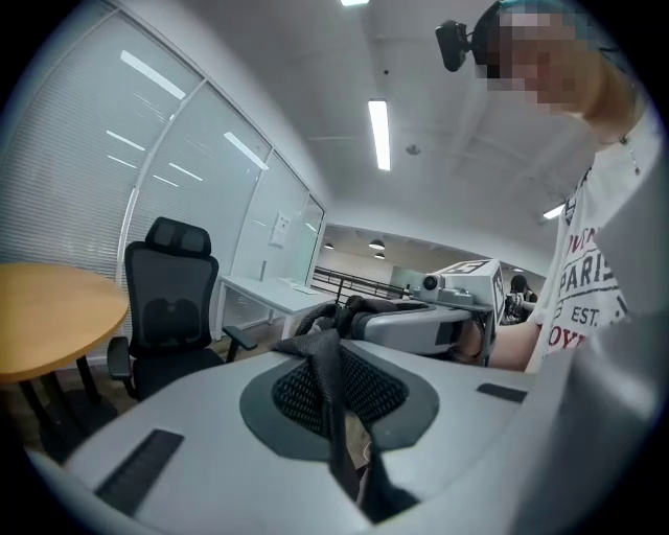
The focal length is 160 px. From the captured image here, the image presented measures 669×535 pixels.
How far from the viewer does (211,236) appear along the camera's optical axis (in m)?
1.263

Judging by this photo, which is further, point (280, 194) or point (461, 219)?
point (461, 219)

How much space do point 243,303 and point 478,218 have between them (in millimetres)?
4572

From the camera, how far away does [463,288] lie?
0.485 feet

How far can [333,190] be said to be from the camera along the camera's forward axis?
3627 millimetres

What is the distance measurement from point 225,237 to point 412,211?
3383mm

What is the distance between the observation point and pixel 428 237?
2963 mm

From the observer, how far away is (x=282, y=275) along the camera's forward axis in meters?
2.559

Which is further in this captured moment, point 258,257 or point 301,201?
point 301,201

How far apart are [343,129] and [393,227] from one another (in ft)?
6.940

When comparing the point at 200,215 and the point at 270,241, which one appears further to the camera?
the point at 270,241

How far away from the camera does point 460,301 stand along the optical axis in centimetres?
13.9

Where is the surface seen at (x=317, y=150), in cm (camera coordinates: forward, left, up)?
(249.2, 31.3, 210.8)

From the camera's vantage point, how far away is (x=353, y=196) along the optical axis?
3494 mm

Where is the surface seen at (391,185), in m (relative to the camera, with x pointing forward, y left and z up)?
(3.237, -1.293, 1.840)

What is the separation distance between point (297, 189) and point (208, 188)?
1.469 metres

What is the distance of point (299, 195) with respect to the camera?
2465mm
